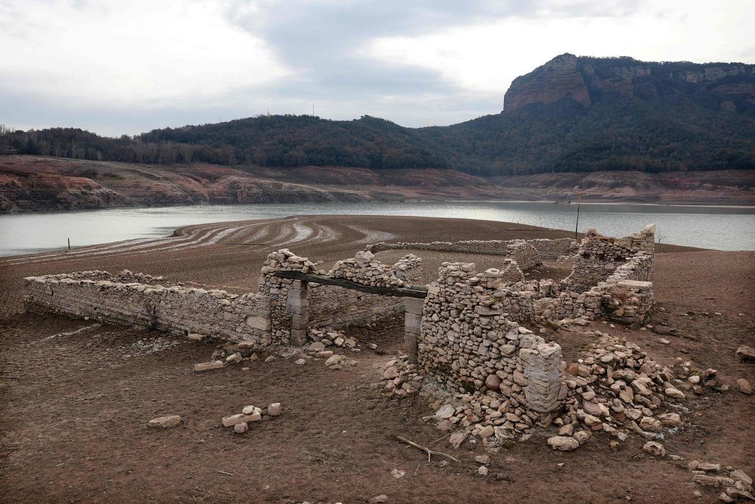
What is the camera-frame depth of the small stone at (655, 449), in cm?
598.8
